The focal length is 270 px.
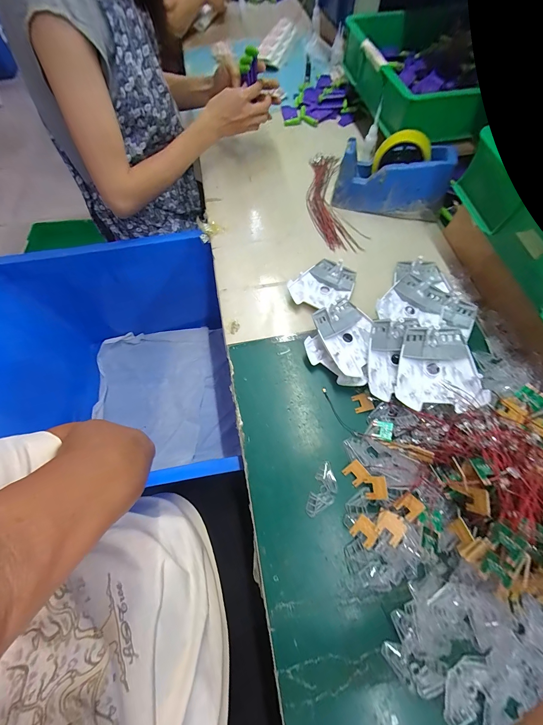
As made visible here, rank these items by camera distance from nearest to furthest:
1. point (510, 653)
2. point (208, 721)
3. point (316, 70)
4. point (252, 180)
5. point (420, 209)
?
point (510, 653)
point (208, 721)
point (420, 209)
point (252, 180)
point (316, 70)

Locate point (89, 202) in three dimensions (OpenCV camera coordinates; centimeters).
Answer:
(-40.6, -35.6, 60.7)

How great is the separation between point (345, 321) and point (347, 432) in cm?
16.0

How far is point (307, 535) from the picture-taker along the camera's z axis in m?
0.32

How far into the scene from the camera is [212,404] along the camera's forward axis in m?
0.78

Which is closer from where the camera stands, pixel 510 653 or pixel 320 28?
pixel 510 653

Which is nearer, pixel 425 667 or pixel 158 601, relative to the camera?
pixel 425 667

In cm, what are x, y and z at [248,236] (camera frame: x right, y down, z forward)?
(-4.5, -24.7, 53.3)

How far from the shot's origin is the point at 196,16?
2.688ft

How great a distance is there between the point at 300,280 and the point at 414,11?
69.2cm

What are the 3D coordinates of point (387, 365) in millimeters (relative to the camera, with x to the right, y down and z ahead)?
(161, 3, 377)

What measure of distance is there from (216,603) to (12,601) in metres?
0.37

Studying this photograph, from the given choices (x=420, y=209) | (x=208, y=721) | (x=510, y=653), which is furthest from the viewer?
(x=420, y=209)

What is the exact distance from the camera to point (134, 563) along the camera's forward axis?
325 mm

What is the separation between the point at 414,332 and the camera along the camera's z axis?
372 millimetres

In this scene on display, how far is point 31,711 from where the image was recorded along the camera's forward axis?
0.18m

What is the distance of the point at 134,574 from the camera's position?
0.32 metres

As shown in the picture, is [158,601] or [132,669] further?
[158,601]

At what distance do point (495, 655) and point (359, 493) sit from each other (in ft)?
0.60

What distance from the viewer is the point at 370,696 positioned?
0.27 metres

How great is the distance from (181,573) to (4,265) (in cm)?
68.1

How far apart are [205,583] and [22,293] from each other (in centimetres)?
70.9

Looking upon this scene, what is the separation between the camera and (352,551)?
1.032ft
